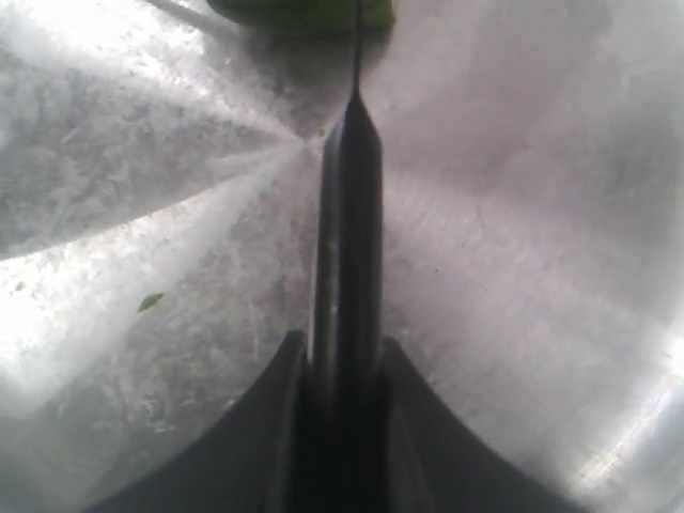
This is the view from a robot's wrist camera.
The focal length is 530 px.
The photo places the knife located at x=347, y=224 at a depth of 108 millimetres.
Depth comparison of the spot at pixel x=320, y=339 and the spot at pixel x=75, y=452: the farther is the spot at pixel x=75, y=452.
The actual distance between the spot at pixel x=415, y=351 and the knife located at x=347, y=224 is close to 56 millimetres.
The distance between the lens and the spot at pixel x=97, y=130 is 148 millimetres.
The depth of the spot at pixel x=648, y=445 is 149 millimetres.
From the spot at pixel x=648, y=445 to the spot at pixel x=573, y=342 it is 36 millimetres.
